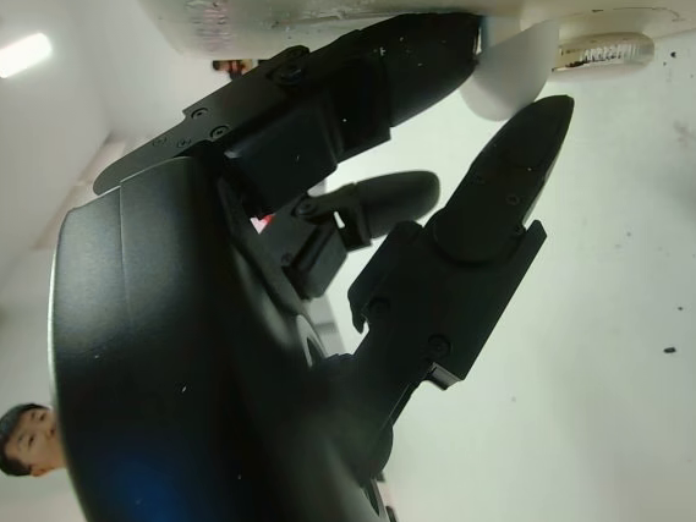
[request] Checking: how far is the point at (659, 276) from my camera right now?
[reply] 11.0 centimetres.
[request] how far away is the point at (573, 408) from the camera in this shot
[reply] 15.2 centimetres.
[request] Report the depth value at the point at (673, 430).
[reply] 11.5 centimetres.
[request] Find the distance between the point at (656, 278) and the camera.
[reply] 11.1 centimetres.
[request] How far off is the point at (673, 430) from the point at (659, 276)?
[reply] 4.9 centimetres.
[request] At what distance from the camera does the point at (664, 143) appear?
[reply] 10.1 centimetres.
